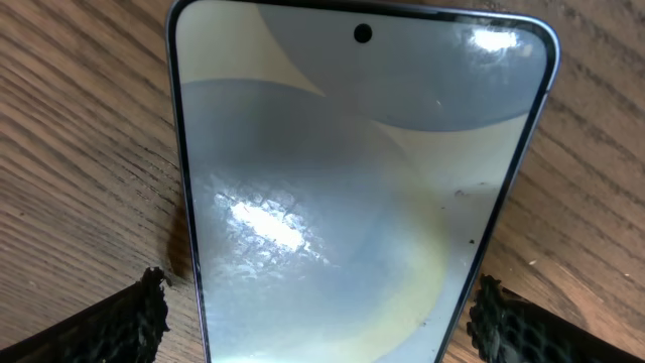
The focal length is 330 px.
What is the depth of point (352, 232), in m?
0.08
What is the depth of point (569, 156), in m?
0.08
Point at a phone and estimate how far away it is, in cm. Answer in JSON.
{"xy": [359, 105], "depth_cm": 6.8}
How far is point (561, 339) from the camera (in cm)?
6.2
